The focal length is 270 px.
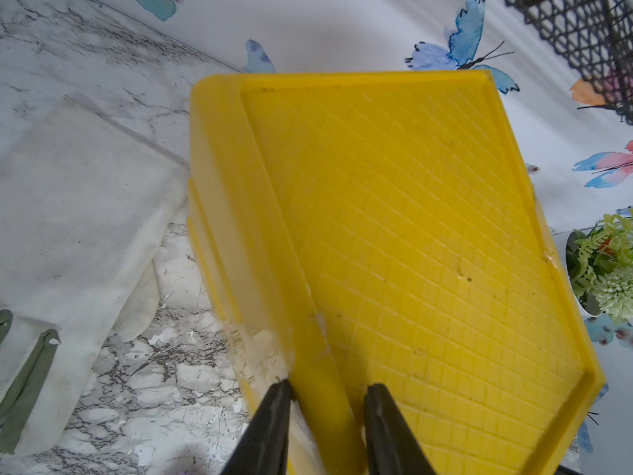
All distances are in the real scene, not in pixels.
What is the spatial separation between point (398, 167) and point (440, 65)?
253mm

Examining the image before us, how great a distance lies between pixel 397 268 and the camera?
115 mm

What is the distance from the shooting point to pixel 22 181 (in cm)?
23.0

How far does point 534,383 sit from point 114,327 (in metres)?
0.31

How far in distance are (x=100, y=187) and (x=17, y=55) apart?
0.426 feet

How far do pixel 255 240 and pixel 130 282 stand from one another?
212 mm

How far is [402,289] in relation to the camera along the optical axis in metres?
0.11

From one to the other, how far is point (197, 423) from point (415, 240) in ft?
0.85

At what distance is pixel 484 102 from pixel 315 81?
0.14m

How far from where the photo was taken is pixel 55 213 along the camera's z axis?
0.23m

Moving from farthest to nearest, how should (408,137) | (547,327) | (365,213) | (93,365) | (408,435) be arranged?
(93,365) → (547,327) → (408,137) → (365,213) → (408,435)

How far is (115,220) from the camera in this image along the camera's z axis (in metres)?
0.25

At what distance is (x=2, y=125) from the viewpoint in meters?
0.24

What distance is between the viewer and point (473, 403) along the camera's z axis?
116 millimetres

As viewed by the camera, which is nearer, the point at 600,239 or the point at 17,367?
the point at 17,367

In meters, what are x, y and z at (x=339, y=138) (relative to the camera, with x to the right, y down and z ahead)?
(0.010, -0.040, 0.118)

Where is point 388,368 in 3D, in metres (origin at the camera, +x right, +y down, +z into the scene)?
(0.028, 0.047, 0.101)

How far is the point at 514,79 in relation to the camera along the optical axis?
1.017 ft

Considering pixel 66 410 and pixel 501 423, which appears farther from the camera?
pixel 66 410

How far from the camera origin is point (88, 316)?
22.4 cm

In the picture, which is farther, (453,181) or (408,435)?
(453,181)

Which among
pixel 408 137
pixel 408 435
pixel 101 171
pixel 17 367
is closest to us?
pixel 408 435

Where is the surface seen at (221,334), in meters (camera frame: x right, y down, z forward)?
(-0.096, 0.093, 0.275)
